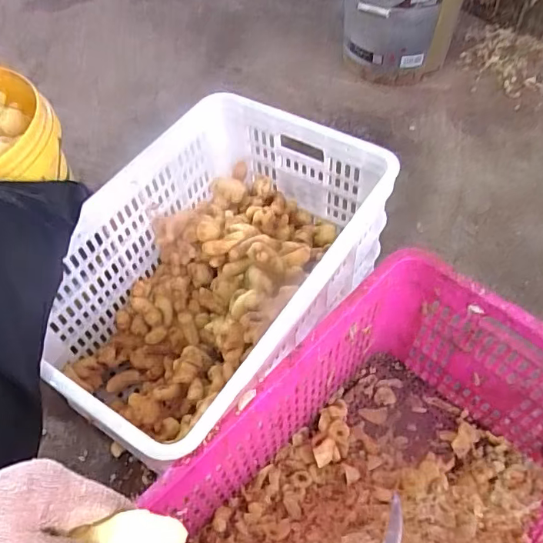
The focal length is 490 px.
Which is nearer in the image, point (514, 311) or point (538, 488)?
point (514, 311)

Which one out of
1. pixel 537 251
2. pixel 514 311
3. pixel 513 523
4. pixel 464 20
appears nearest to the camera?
pixel 514 311

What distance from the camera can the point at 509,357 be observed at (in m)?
0.608

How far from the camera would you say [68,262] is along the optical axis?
0.692 meters

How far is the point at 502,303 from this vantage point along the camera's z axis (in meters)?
0.572

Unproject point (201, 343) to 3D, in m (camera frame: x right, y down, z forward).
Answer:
(-0.113, 0.116, 0.785)

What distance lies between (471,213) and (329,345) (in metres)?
0.555

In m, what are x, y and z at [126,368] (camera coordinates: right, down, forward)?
(-0.243, 0.163, 0.810)

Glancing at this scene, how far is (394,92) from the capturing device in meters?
1.224

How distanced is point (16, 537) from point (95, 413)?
0.225 meters

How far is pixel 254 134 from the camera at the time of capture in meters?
0.823

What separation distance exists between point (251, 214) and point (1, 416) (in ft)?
1.635

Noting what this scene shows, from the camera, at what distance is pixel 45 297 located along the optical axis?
0.547 meters

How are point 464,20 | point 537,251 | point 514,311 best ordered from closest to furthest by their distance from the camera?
point 514,311 < point 537,251 < point 464,20

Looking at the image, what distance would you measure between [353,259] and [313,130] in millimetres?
207

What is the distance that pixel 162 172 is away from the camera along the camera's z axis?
0.787 metres

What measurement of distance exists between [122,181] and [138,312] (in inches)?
8.57

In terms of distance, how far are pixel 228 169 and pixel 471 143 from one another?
564 mm

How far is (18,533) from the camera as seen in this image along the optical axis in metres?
0.287

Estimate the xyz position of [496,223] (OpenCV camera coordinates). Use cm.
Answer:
(44.2, -9.4, 96.8)

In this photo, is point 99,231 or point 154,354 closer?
point 99,231

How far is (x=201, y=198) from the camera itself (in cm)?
90.0

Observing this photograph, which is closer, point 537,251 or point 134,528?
point 134,528
